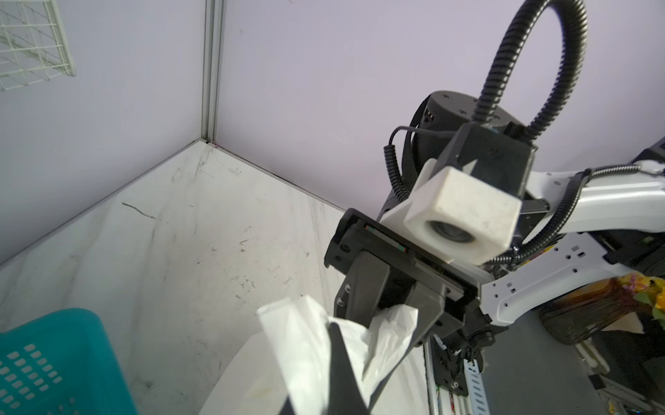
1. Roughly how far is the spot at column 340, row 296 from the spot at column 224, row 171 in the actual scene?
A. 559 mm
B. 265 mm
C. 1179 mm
A
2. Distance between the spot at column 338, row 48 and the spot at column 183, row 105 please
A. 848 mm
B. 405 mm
B
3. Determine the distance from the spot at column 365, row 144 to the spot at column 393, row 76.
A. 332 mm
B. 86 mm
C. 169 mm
C
